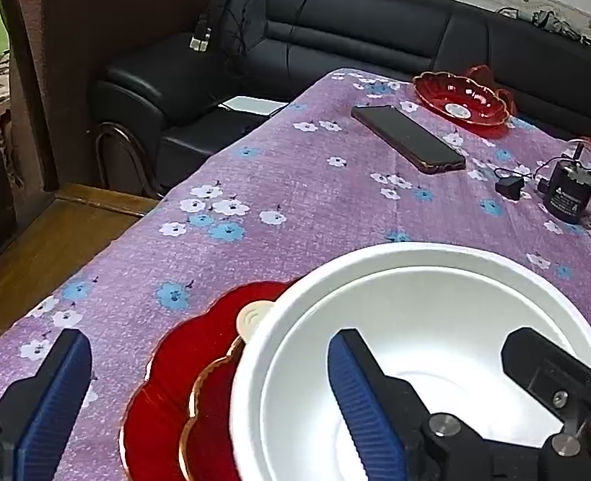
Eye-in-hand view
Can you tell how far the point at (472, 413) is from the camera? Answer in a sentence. The depth of the point at (472, 413) is 19 centimeters.
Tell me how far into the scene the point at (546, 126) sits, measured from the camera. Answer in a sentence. The photo places the point at (546, 126) at a depth of 132 centimeters.
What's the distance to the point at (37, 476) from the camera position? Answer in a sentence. Along the camera's viewing axis, the point at (37, 476) is 6 centimeters out.
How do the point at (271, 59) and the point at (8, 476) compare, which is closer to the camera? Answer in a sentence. Of the point at (271, 59) and the point at (8, 476), the shallower in depth is the point at (8, 476).
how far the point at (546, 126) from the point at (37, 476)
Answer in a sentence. Between the point at (546, 126) and the point at (37, 476), the distance is 161 centimeters.
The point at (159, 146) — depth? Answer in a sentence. The range from the camera to the point at (159, 146) is 122 centimeters.
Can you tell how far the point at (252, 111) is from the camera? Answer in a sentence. The distance between the lens and the point at (252, 111) is 137 centimeters.
